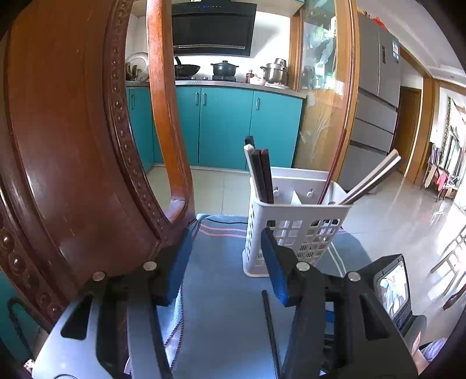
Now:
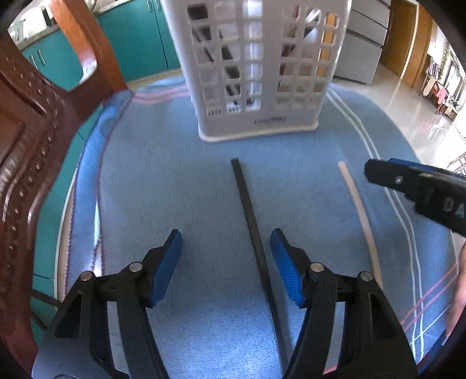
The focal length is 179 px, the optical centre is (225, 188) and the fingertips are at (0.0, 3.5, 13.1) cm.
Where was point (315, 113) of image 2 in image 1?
[314, 263]
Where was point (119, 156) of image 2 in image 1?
[192, 274]
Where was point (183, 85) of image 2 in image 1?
[233, 226]
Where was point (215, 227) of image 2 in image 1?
[249, 331]
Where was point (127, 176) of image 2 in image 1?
[198, 289]
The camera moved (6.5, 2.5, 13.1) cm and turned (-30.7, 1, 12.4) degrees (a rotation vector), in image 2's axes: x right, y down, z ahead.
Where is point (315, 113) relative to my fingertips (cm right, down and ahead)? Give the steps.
In image 1: (314, 263)
Lens distortion: too large to triangulate
Depth by eye ≈ 15.8 cm
Right of the camera ≈ 9.4 cm
Down from the camera ≈ -7.8 cm
Offset = (right, down, depth) − fingertips = (9.4, -7.8, 15.8) − (0.0, 3.5, 13.1) = (9.4, -11.3, 2.7) cm
If I closed now, would that point be between the fingertips? no
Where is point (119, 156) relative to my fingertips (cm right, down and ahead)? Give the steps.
In image 1: (192, 274)
Lens distortion: too large to triangulate
Depth by eye ≈ 15.7 cm
Right of the camera ≈ -10.8 cm
Down from the camera ≈ -3.2 cm
Offset = (right, down, depth) − fingertips = (-10.8, -3.2, 15.7) − (0.0, 3.5, 13.1) = (-10.8, -6.7, 2.6) cm
If I closed now, would that point be between the fingertips? no
